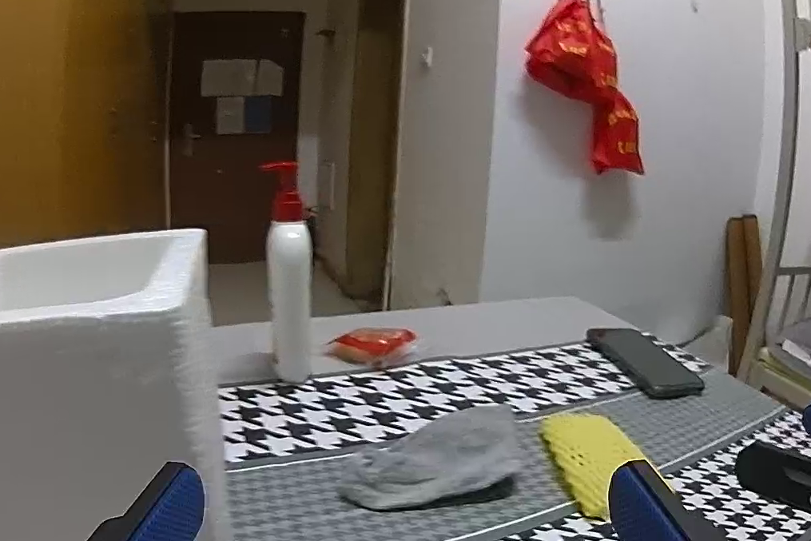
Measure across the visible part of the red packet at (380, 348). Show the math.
Physical size ~ 8.6 cm
Edge pixels: (328, 348), (411, 348)
Size in pixels = 411 - 328 = 83 px
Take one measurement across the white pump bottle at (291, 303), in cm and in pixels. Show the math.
Physical size ~ 20.0 cm
Edge pixels: (284, 162), (296, 383)
Size in pixels = sqrt((296 - 284)**2 + (383 - 162)**2) = 221 px
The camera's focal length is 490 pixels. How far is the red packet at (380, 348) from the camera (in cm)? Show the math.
Distance = focal length * physical size / size in pixels = 490 * 8.6 / 83 = 50.8 cm
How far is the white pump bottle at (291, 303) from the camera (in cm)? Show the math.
Distance = focal length * physical size / size in pixels = 490 * 20.0 / 221 = 44.3 cm
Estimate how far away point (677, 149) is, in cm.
168.2
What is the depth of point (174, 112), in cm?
324.6
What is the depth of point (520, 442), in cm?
37.2
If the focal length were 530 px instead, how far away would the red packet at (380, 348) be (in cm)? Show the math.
Distance = focal length * physical size / size in pixels = 530 * 8.6 / 83 = 54.9 cm
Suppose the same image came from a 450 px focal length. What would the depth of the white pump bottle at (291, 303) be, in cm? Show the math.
Distance = focal length * physical size / size in pixels = 450 * 20.0 / 221 = 40.7 cm
